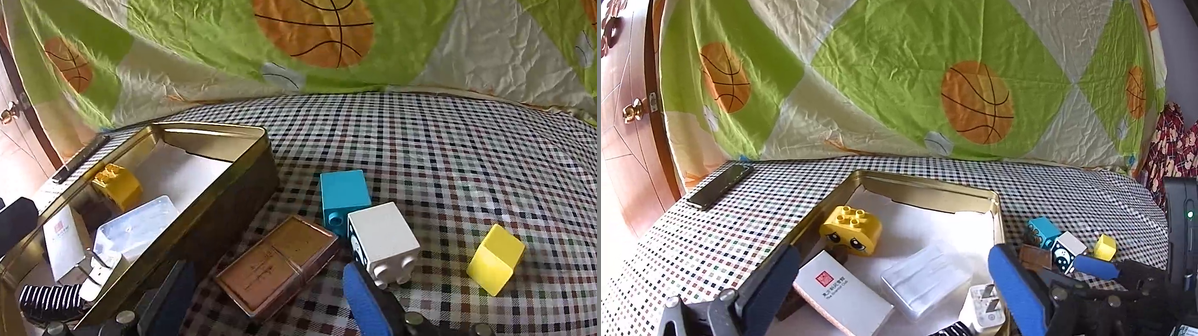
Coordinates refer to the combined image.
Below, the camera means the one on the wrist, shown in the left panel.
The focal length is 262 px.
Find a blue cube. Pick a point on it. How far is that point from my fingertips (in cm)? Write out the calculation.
Where the fingertips would meet: pixel (269, 268), depth ≈ 12.9 cm
Blue cube: pixel (343, 197), depth ≈ 16.4 cm
Forward = object depth - fingertip depth = 16.4 - 12.9 = 3.5 cm
Right of the fingertips ≈ 4.8 cm
Down from the fingertips ≈ -3.6 cm
Straight-line distance = √(forward² + right² + down²) = √(3.5² + 4.8² + (-3.6)²) = 6.9 cm
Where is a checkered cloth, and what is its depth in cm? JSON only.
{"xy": [456, 159], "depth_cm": 20.6}
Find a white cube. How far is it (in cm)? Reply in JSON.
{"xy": [384, 239], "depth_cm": 13.1}
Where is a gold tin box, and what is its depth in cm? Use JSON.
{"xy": [223, 175], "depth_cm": 17.5}
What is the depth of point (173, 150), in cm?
31.7
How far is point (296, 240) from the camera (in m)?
0.164
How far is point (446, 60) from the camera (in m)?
0.258
